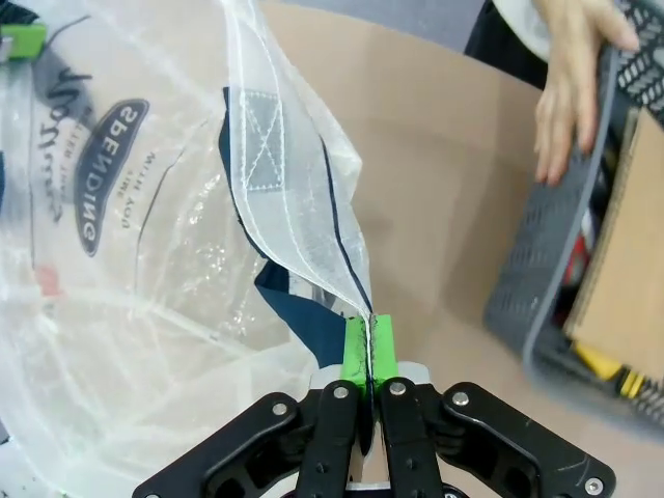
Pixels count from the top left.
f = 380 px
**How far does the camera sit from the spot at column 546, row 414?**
Looks like 29.0 cm.

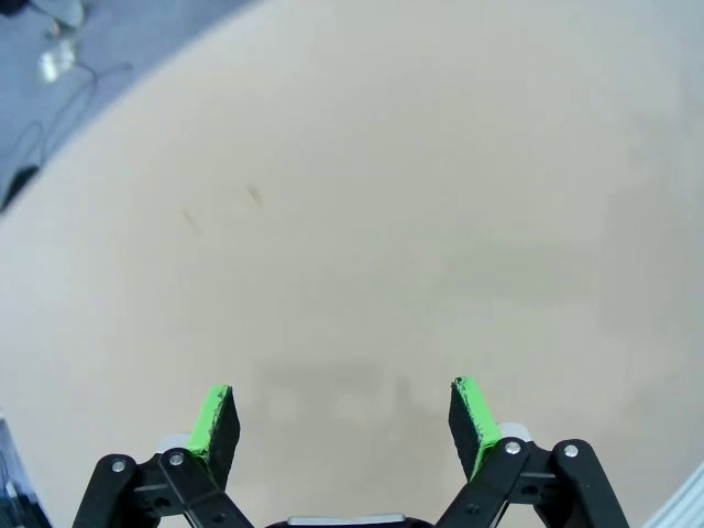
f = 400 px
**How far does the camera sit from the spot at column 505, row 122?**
Looks like 28.4 cm.

